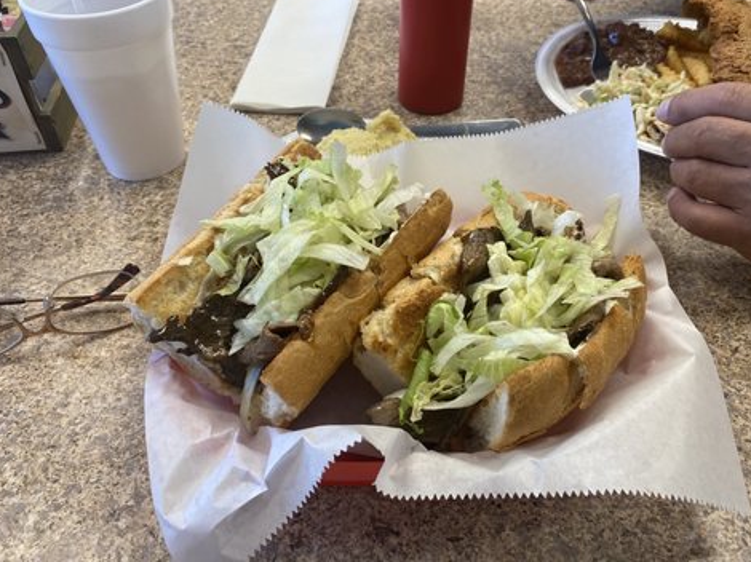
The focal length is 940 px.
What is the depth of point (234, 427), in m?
0.487
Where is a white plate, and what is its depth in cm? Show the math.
Location: (574, 93)
Endpoints: (539, 82), (695, 26)
Span in the image = √((695 − 539)² + (82 − 26)²) = 166 px
Real span ≈ 13.1 cm
Distance from the camera = focal length × real span ÷ span in the image = 940 × 13.1 ÷ 166 = 74.2 cm
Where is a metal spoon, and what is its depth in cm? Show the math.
Location: (422, 131)
Endpoints: (296, 123), (518, 126)
Span in the image = √((518 − 296)² + (126 − 123)²) = 222 px
Real span ≈ 16.2 cm
Distance from the camera = focal length × real span ÷ span in the image = 940 × 16.2 ÷ 222 = 68.6 cm
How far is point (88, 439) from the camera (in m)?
0.500
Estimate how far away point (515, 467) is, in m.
0.451
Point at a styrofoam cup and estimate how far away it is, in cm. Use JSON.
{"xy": [114, 61], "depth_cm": 59.0}
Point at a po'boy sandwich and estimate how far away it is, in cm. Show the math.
Location: (286, 278)
Endpoints: (181, 364), (417, 186)
Span in the image = √((417 − 181)² + (364 − 186)²) = 296 px
Real span ≈ 16.2 cm
Distance from the camera = focal length × real span ÷ span in the image = 940 × 16.2 ÷ 296 = 51.4 cm
